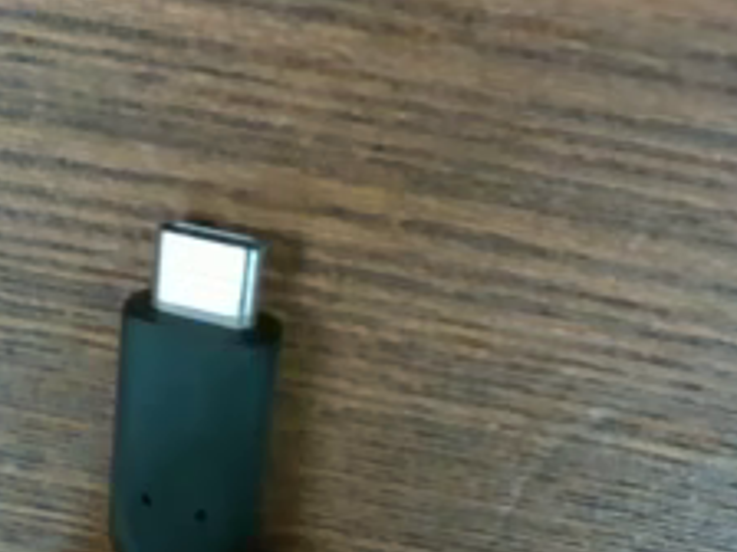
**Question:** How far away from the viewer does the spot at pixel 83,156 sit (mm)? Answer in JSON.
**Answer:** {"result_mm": 78}

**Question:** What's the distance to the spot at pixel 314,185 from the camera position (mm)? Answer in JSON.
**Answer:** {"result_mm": 79}

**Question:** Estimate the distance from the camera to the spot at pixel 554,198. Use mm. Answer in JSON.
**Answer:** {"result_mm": 80}

